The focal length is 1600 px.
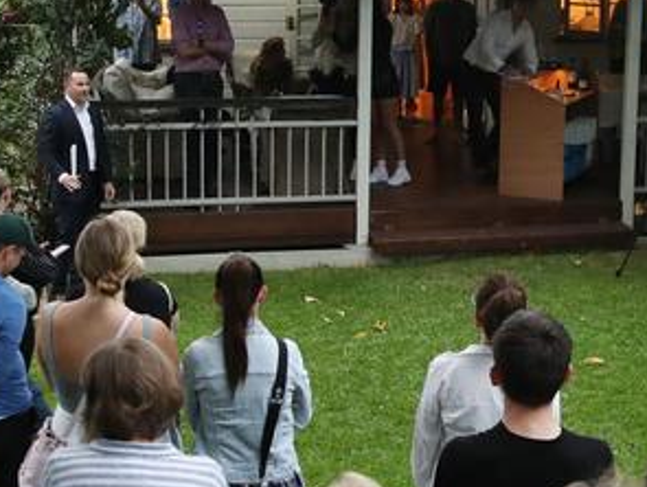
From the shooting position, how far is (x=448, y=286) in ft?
43.1

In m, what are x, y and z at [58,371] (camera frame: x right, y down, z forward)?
(-0.99, 0.48, 6.08)

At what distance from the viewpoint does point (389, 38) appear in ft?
50.8

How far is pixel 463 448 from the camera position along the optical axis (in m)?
4.41

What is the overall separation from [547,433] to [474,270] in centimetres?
933

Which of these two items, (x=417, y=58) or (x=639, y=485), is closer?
(x=639, y=485)

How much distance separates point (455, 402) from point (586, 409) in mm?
4566

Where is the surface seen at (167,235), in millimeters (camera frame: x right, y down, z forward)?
(-1338, -65, 14010)

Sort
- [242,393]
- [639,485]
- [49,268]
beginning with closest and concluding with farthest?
[639,485] → [242,393] → [49,268]

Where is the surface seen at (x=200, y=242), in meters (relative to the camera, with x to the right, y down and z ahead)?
(-1.07, -0.01, 14.12)

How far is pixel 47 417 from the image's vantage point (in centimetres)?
713

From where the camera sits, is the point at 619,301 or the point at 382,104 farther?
the point at 382,104

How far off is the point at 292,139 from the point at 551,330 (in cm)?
1042

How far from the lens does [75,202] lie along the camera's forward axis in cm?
1191

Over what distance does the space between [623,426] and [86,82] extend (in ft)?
16.2

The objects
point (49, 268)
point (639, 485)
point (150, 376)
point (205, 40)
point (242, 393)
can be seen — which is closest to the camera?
point (639, 485)

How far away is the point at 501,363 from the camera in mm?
4367

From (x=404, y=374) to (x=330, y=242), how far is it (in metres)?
4.03

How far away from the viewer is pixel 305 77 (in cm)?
1886

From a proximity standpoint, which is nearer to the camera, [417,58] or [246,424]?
[246,424]

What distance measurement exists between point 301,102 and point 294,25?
20.7ft

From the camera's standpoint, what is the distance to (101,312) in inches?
237

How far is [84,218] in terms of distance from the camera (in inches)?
475
